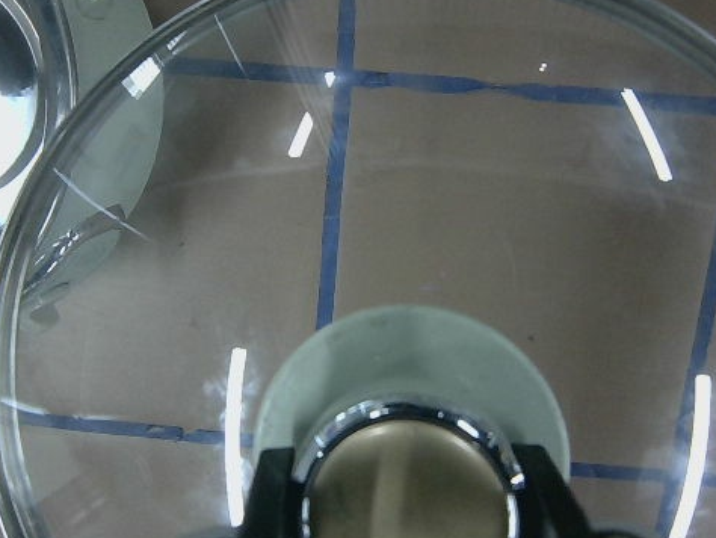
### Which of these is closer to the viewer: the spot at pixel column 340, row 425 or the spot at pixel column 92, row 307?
the spot at pixel column 340, row 425

